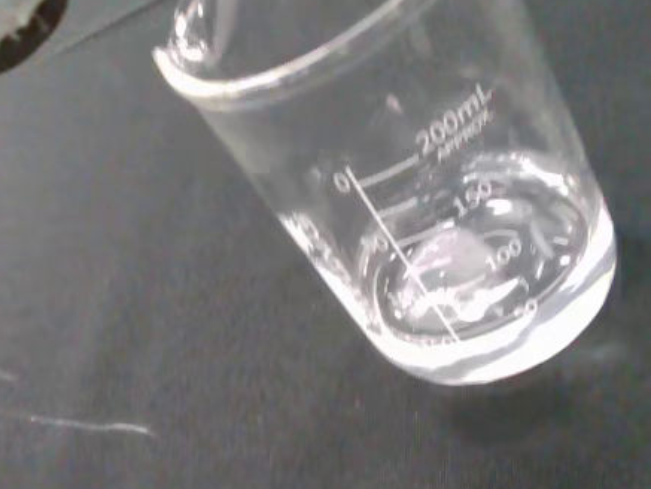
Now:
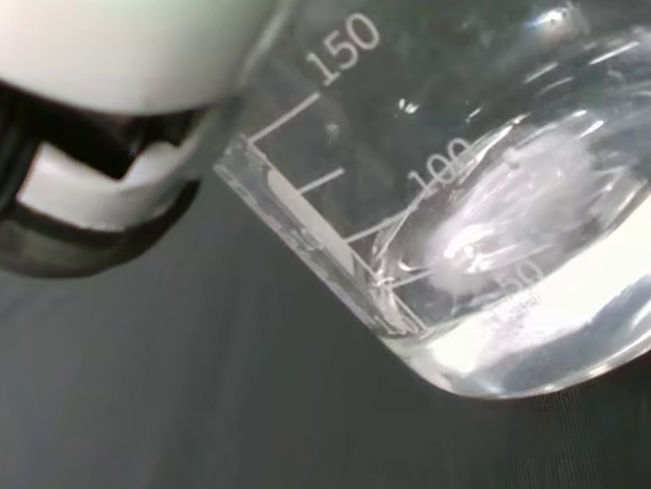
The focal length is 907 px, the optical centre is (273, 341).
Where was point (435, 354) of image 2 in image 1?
moved
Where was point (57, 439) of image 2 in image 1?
[5, 264]
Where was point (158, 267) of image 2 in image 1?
[105, 116]
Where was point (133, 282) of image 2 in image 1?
[78, 124]
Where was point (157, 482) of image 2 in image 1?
[109, 325]
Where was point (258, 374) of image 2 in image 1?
[204, 250]
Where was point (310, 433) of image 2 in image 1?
[248, 311]
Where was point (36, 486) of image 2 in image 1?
out of view
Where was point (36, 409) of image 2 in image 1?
out of view
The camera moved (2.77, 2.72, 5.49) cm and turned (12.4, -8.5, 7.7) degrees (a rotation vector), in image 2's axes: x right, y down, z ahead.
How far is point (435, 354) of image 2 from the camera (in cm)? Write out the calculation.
Match in image 1: it moved, so can't triangulate
Depth by eye ~ 15.1 cm
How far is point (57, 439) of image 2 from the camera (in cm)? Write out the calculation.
Match in image 1: (5, 264)
Lens distortion: small
With the camera's turn undone = (5, 264) rotated by (-12.4, 8.5, -7.7) degrees = (150, 487)
Disparity in x = 150 - 57 = 93 px
Pixels from centre = 150 - 273 = -123 px
Depth = (focal length * move right - pixels from centre * move ahead) / disparity = (907 * 2.77 - (-123) * 5.49) / 93 = (2512.39 - (-675.27)) / 93 = 3187.66 / 93 = 34.3 cm
